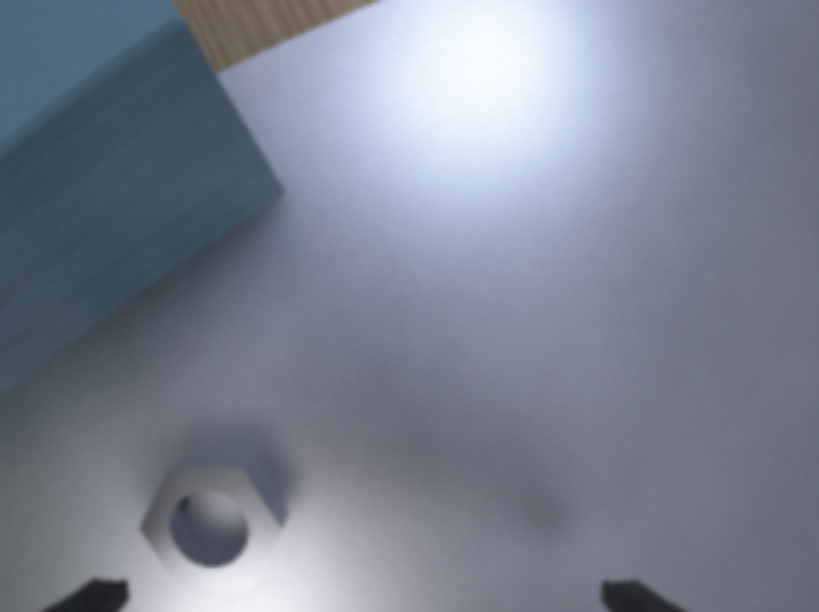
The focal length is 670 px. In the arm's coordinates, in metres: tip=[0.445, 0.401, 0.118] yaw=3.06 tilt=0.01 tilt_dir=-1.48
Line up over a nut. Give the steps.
Nut: at (199, 553)
Spot straight below the gripper: (365, 563)
Offset right in the image ≈ -0.034 m
Offset up in the image ≈ 0.004 m
Image right, in the arm's axes = (cos(yaw), sin(yaw)) = (cos(3.06), sin(3.06)) = (-0.997, 0.082)
Image up, in the arm's axes = (-sin(yaw), cos(yaw)) = (-0.082, -0.997)
Move = offset right × image right + offset up × image up = -0.034 × (-0.997, 0.082) + 0.004 × (-0.082, -0.997) = (0.034, -0.007) m
New position = tip + move = (0.445, 0.401) + (0.034, -0.007) = (0.479, 0.394) m
Length of the move = √(0.034² + (-0.007)²) = 0.035 m
Lined up to begin with (within 0.02 m)? 0.035 ≥ 0.02, so no
